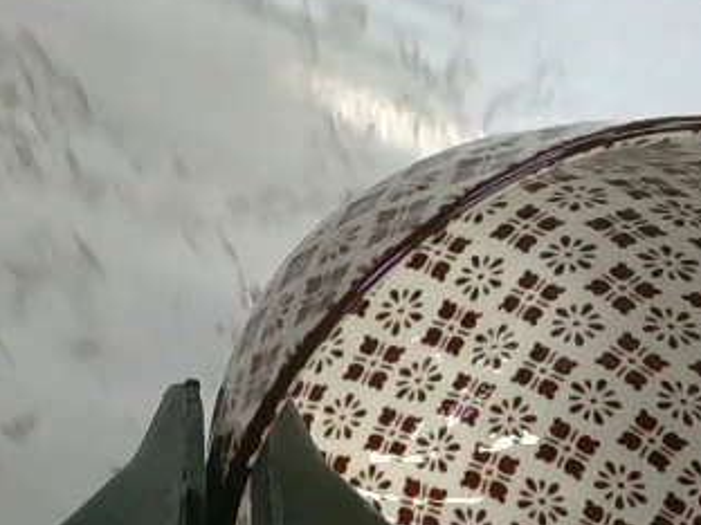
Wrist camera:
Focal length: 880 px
- Depth to point (592, 7), please. Give it in mm. A rough figure will do. Don't use digits.
- three hundred seven millimetres
- Please report the distance between the lens and point (459, 420). Give it in mm. A rough figure will do. Don't use digits.
- one hundred eighty millimetres
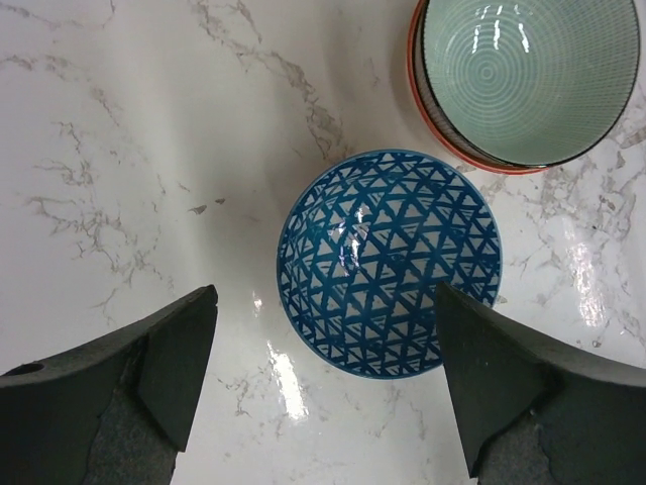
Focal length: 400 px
- Depth to point (350, 353), please. Give it in mm. A rough figure will do. Don't use digits.
- two hundred eleven millimetres
- Please report the distance between the lens and point (556, 411). Give it in mm. A rough figure will do. Don't use digits.
- sixty-eight millimetres
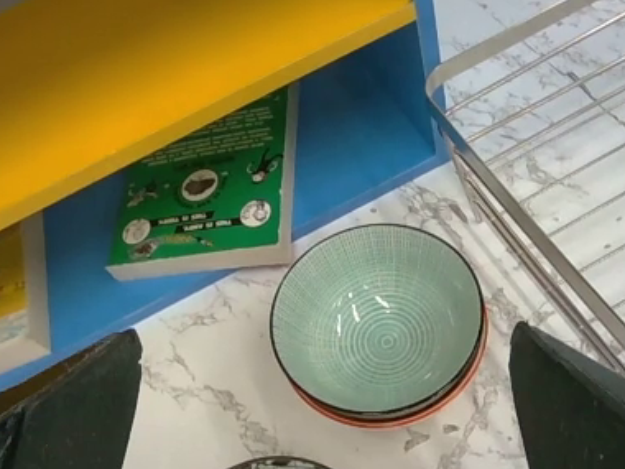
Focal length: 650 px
- Depth to point (408, 94), please. Give it in mm. A rough figure will do. Don't use digits.
- four hundred fifty-nine millimetres
- Please report the distance between the lens and point (249, 354). Give it in mm. A rough figure will do. Don't use digits.
- four hundred twenty-six millimetres
